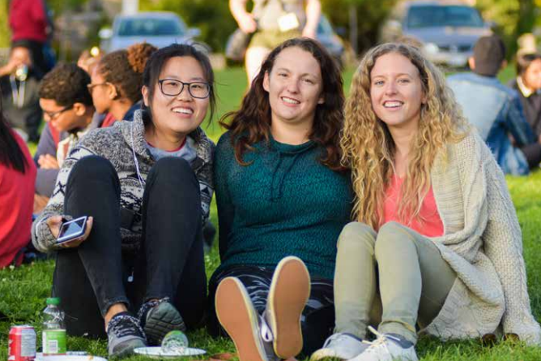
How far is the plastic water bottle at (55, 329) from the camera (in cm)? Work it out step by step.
Endpoints: (54, 297), (54, 354)
Real span ≈ 23.0 cm
Span in the image = 354 - 297 = 57 px
Focal length ≈ 1730 px
Distance from the camera = focal length × real span / span in the image = 1730 × 23.0 / 57 = 698.1 cm
